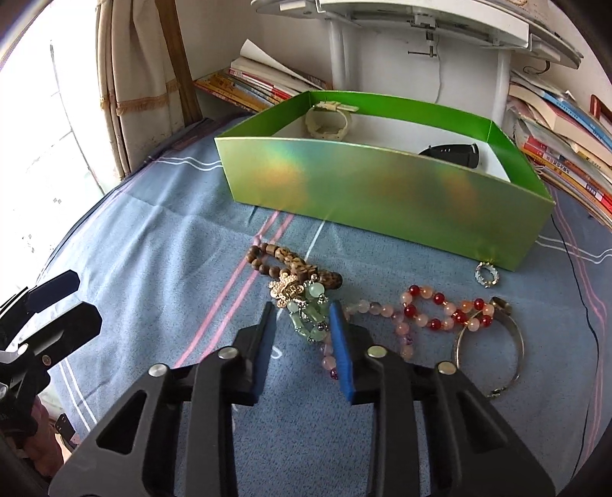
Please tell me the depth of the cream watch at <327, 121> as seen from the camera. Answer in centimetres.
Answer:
approximately 29.6 cm
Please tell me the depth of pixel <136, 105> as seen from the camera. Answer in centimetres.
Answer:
approximately 28.7 cm
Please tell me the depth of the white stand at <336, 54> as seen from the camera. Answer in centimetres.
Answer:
approximately 34.7 cm
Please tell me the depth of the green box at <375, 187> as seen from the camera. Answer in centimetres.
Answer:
approximately 15.0 cm
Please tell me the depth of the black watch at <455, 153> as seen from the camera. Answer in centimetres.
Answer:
approximately 23.3 cm
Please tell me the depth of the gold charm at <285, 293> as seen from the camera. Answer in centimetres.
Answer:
approximately 14.1 cm
